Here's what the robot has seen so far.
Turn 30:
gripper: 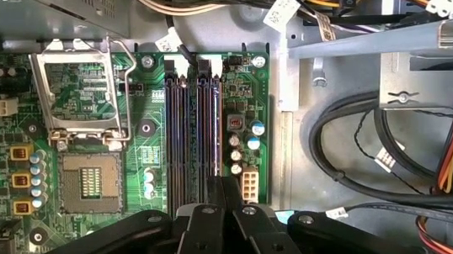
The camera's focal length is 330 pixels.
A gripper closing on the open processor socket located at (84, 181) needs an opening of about 1.5 inches.
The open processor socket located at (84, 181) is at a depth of 8.7 inches.
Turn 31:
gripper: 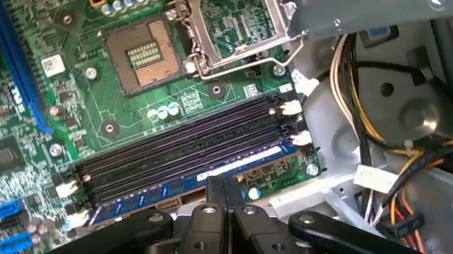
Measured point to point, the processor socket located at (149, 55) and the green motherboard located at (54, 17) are 2.6 inches apart.
